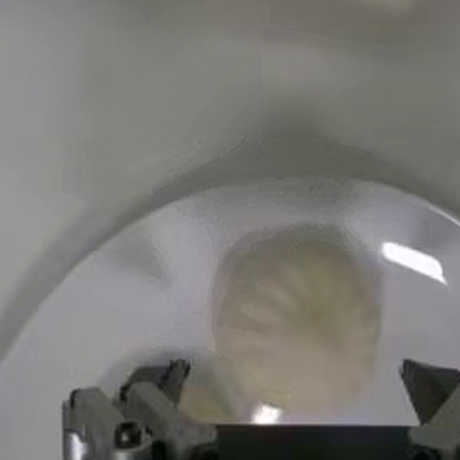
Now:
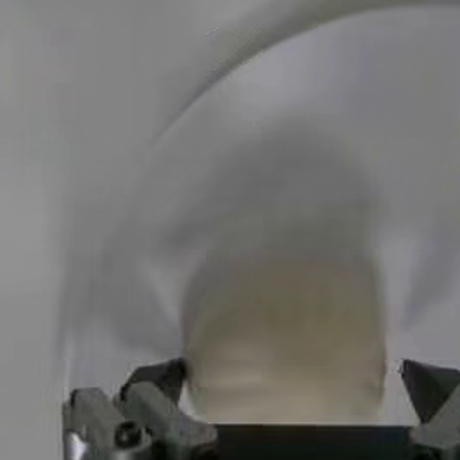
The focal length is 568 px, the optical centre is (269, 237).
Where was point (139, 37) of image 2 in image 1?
[50, 176]
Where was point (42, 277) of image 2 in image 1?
out of view
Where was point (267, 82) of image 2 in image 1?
[154, 232]
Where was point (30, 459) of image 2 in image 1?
out of view
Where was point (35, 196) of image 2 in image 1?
out of view
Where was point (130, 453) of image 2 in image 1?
on the gripper
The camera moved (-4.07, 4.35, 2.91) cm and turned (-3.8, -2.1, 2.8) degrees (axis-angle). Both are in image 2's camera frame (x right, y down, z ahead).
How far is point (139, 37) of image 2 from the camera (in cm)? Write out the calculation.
In image 1: (50, 176)
Lens distortion: small
With the camera's turn undone = (50, 176) rotated by (3.8, 2.1, -2.8) degrees = (68, 149)
Shift in y = 149 − 37 = 112 px
Pixels from centre = 149 − 237 = -88 px
Depth = (focal length × move down − pixels from centre × move ahead) / shift = (568 × 4.35 − (-88) × 2.91) / 112 = (2470.8 − (-256.08)) / 112 = 2726.88 / 112 = 24.3 cm
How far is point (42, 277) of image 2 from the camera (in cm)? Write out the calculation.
In image 1: out of view, so can't triangulate
Depth by eye ≈ 23.5 cm
